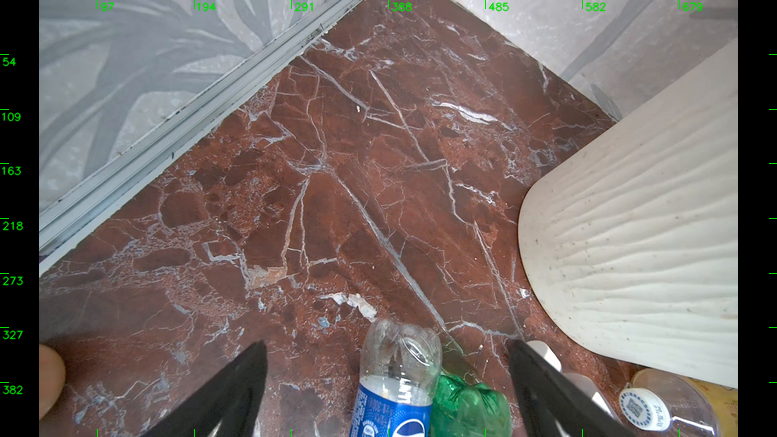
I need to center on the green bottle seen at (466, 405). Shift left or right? Right
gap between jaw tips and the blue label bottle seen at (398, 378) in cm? 9.3 cm
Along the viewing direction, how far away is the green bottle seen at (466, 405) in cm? 18.2 cm
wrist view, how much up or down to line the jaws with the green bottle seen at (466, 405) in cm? 11.1 cm down
